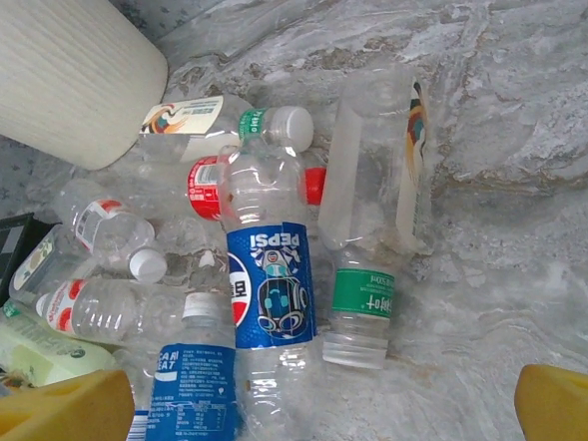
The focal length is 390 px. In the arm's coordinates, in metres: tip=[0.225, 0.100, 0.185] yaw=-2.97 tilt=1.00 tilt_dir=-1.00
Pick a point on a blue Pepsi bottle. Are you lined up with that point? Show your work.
Blue Pepsi bottle: pixel (263, 189)
Where the gripper would land if lowered vertically: (476, 407)
Offset right in the image: about -0.095 m
Offset up in the image: about 0.135 m
Image right, in the arm's axes = (cos(yaw), sin(yaw)) = (cos(-2.97), sin(-2.97)) = (-0.985, -0.171)
Image up, in the arm's axes = (-sin(yaw), cos(yaw)) = (0.171, -0.985)
Move = offset right * image right + offset up * image up = -0.095 * (-0.985, -0.171) + 0.135 * (0.171, -0.985) = (0.117, -0.117) m
Goal = tip + move = (0.225, 0.100) + (0.117, -0.117) = (0.342, -0.017) m
Length of the move = sqrt(0.117^2 + (-0.117)^2) = 0.165 m
Lined up (within 0.02 m)? 0.165 >= 0.02, so no
